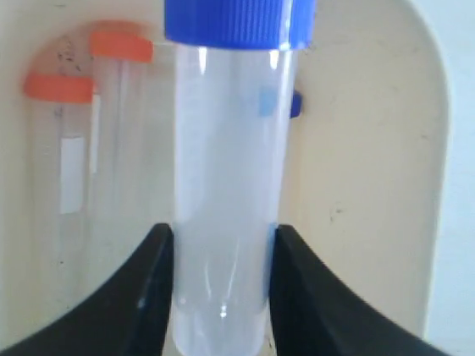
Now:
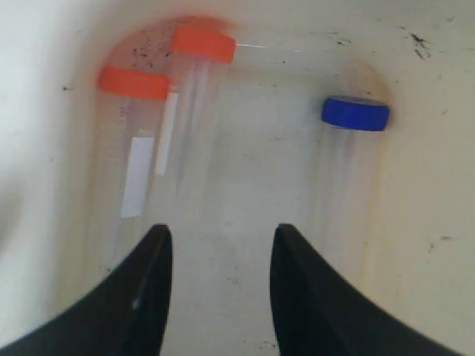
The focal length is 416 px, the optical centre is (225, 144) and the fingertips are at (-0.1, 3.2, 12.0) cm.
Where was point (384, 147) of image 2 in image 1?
[300, 131]
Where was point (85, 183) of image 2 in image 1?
[21, 184]
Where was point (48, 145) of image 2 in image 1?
out of view
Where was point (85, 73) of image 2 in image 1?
[2, 84]
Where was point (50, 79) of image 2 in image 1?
out of view
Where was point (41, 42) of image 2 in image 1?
out of view
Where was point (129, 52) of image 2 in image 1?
[54, 57]
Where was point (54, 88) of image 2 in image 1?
out of view
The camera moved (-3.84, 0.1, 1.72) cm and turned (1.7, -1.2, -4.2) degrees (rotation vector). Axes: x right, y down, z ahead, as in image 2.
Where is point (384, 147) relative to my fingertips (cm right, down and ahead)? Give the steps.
Match in image 1: (300, 131)
Lens distortion: small
Without the rotation = (300, 131) rotated by (-1.7, 1.2, 4.2) degrees = (309, 149)
Shift in x = 309 - 384 = -75 px
Pixels from centre = 309 - 225 = 84 px
Depth = (focal length * move right - pixels from centre * move ahead) / shift = (416 * (-3.84) - 84 * 1.72) / (-75) = (-1597.44 - 144.48) / (-75) = -1741.92 / (-75) = 23.2 cm
Right of the camera = (x - centre x) * depth / focal length = (384 - 225) * 23.2 / 416 = 8.9 cm
Down from the camera = (y - centre y) * depth / focal length = (147 - 144) * 23.2 / 416 = 0.2 cm
From the fingertips = (right, down, depth) - fingertips = (8.9, 0.2, 23.2) - (-0.1, 3.2, 12.0) = (9.0, -3.0, 11.2) cm
If I closed now, would that point be between the fingertips? no
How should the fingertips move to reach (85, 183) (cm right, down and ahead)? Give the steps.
Match in image 1: (21, 184)
Lens distortion: small
Without the rotation = (21, 184) rotated by (-1.7, 1.2, 4.2) degrees = (28, 181)
Shift in x = 28 - 85 = -57 px
Pixels from centre = 28 - 225 = -197 px
Depth = (focal length * move right - pixels from centre * move ahead) / shift = (416 * (-3.84) - (-197) * 1.72) / (-57) = (-1597.44 - (-338.84)) / (-57) = -1258.6 / (-57) = 22.1 cm
Right of the camera: about -7.3 cm
Down from the camera: about 2.0 cm
From the fingertips = (right, down, depth) - fingertips = (-7.3, 2.0, 22.1) - (-0.1, 3.2, 12.0) = (-7.2, -1.2, 10.1) cm
If I closed now, would that point be between the fingertips? no
